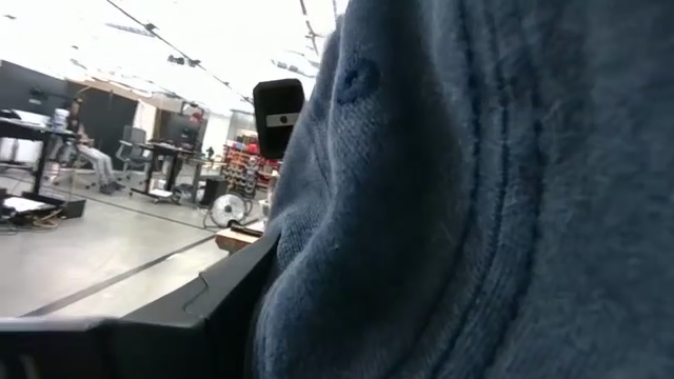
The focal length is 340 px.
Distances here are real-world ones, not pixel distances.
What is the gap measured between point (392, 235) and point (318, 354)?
0.028m

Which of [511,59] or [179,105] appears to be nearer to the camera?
[511,59]

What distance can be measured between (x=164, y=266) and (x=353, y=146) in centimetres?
363.4

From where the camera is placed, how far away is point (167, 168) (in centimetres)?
552.4

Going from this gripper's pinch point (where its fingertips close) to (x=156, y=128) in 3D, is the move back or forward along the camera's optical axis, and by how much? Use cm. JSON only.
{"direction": "forward", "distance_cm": 496.2}

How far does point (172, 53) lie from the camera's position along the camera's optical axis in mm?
4916

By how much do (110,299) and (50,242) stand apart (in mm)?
1285

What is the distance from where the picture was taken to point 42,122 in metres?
3.470

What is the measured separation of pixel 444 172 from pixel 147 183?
6.213m

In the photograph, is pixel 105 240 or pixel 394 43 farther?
pixel 105 240

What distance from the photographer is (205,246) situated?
13.372 feet

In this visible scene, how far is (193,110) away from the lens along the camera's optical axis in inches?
206.90

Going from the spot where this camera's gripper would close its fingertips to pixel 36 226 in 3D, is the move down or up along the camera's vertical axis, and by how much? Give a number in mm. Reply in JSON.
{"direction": "down", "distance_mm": 326}

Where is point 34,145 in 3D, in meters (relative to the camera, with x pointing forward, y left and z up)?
(3.870, 3.499, 0.538)

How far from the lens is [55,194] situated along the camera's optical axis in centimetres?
418.2

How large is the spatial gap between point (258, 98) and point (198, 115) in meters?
5.567

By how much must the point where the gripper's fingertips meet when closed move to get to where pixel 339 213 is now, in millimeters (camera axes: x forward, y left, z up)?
(-42, 10, 15)

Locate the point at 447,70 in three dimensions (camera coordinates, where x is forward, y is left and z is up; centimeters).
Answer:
(6.2, -2.0, 2.2)

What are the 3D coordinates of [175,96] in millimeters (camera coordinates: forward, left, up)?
(5121, 2475, 1455)

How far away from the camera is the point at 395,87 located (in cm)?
6.6

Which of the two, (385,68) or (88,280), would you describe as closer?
(385,68)

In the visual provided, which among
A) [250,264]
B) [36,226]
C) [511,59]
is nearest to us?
[511,59]

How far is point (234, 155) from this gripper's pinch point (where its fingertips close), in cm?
573.0

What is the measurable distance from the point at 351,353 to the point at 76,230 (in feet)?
14.826

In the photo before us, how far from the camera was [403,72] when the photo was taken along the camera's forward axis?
66mm

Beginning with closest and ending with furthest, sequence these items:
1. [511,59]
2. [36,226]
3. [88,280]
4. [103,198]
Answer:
1. [511,59]
2. [88,280]
3. [36,226]
4. [103,198]

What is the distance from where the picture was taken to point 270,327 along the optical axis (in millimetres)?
69
